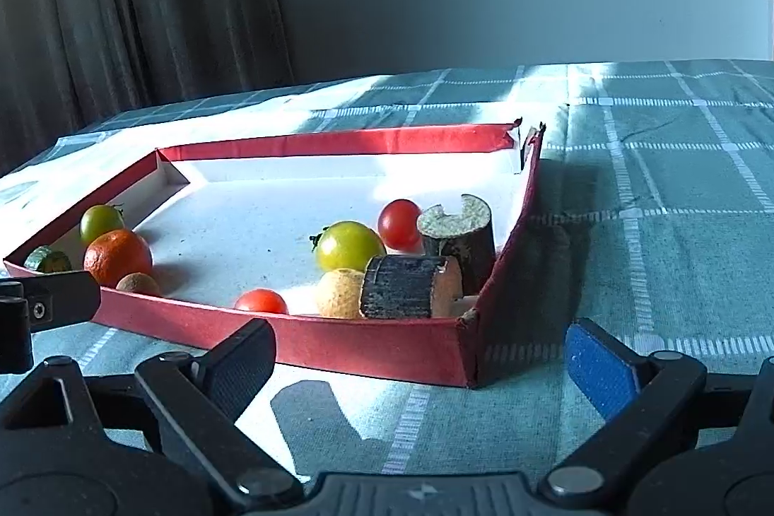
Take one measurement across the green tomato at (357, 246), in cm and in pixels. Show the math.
Physical size: about 3.4 cm
Edge pixels: (314, 246), (384, 246)
Size in the image = 384 - 314 = 70 px
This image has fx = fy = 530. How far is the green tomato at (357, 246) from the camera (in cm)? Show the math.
Distance from the camera = focal length * physical size / size in the image = 530 * 3.4 / 70 = 25.7 cm
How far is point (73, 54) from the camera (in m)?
0.878
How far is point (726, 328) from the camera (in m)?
0.192
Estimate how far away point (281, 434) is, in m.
0.183
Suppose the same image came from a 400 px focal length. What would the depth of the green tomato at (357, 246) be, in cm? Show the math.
Distance from the camera = focal length * physical size / size in the image = 400 * 3.4 / 70 = 19.4 cm
